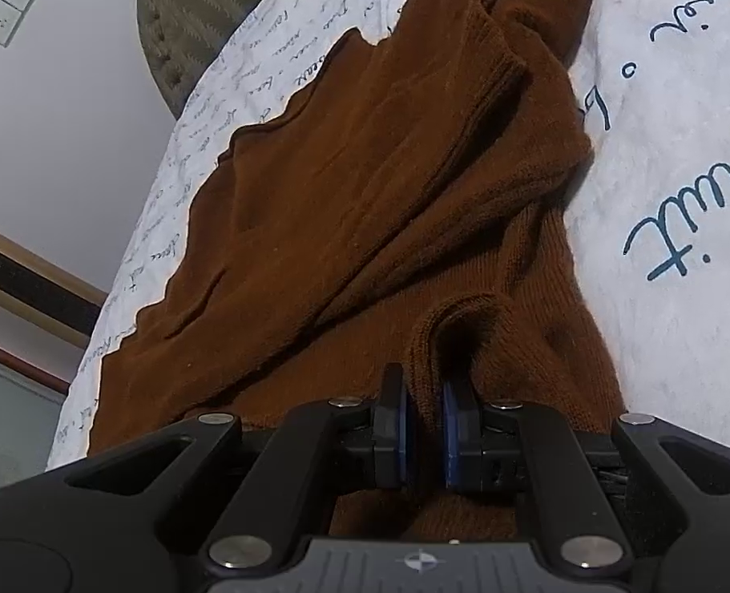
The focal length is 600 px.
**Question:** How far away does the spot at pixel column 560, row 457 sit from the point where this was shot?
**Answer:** approx. 79 mm

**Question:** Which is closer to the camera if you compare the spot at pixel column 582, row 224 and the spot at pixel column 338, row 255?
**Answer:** the spot at pixel column 582, row 224

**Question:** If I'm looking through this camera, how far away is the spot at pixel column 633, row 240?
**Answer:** approx. 133 mm

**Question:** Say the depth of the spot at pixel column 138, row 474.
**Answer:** approx. 78 mm

